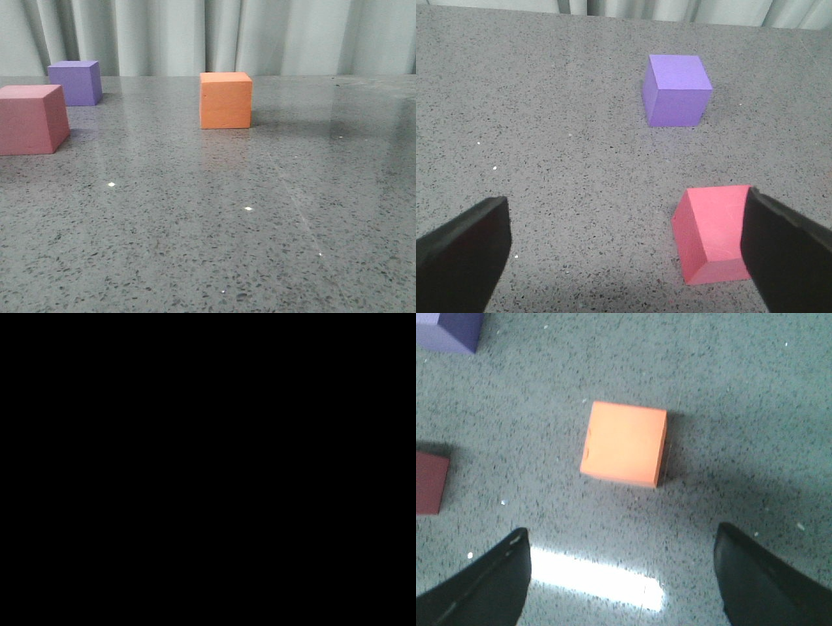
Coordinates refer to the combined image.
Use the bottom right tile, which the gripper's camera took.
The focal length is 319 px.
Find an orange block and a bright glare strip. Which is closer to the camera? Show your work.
Orange block: at (624, 444), depth: about 25.2 cm
Bright glare strip: at (598, 577), depth: about 29.8 cm
Depths: 25.2 < 29.8
Answer: orange block
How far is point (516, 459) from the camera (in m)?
0.327
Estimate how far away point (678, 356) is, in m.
0.323
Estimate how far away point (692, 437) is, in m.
0.308
